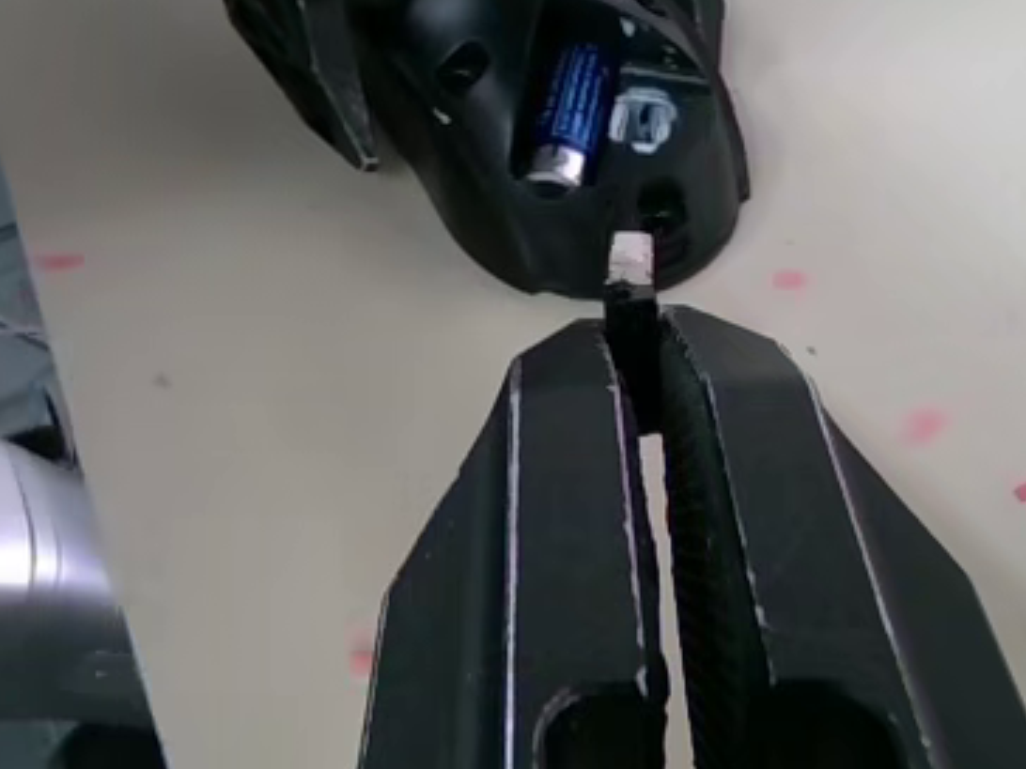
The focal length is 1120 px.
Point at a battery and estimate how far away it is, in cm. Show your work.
Location: (576, 105)
Edge pixels: (555, 187), (591, 42)
Apparent span = sqrt((591 - 555)**2 + (187 - 42)**2) = 149 px
Actual span ~ 2.7 cm
Depth = focal length * actual span / apparent span = 1120 * 2.7 / 149 = 20.3 cm
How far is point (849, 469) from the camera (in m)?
0.072
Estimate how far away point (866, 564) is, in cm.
6.5
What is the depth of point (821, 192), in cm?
21.3
